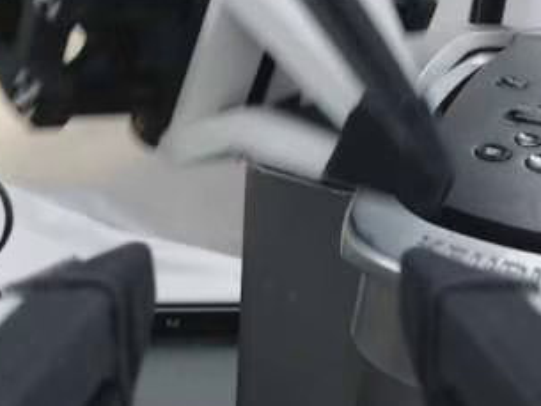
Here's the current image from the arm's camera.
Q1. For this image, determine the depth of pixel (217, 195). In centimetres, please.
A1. Maybe 104.9 cm.

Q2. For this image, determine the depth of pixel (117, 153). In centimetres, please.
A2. Maybe 105.3 cm.

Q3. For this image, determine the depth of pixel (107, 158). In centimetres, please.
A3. Maybe 105.7 cm.

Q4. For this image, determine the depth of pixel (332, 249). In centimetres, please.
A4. Maybe 42.4 cm.

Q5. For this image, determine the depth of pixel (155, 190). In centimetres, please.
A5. Maybe 105.5 cm.

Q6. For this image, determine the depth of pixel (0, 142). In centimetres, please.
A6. Maybe 107.6 cm.

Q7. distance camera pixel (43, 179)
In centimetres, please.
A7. Pixel (43, 179) sits about 107.5 cm away.

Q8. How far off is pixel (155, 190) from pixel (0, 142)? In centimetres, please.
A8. Estimated: 15.6 cm.

